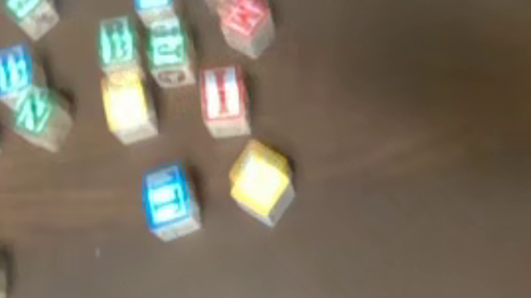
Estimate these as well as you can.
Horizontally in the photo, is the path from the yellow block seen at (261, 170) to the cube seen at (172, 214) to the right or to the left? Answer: left
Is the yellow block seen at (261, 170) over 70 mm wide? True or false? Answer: false
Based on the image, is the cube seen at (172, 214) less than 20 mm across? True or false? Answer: false
